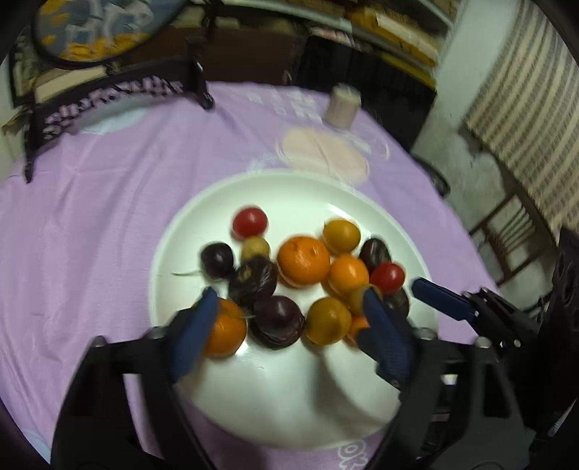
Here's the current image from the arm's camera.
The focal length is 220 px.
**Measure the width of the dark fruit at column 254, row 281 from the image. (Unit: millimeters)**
39 millimeters.

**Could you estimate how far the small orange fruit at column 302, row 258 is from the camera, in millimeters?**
172 millimeters.

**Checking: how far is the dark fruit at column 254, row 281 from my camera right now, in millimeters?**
146 millimeters.

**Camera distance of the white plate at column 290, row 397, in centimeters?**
13.1 centimeters.

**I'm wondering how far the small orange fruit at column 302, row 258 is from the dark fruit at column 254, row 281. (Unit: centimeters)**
4.4 centimeters.

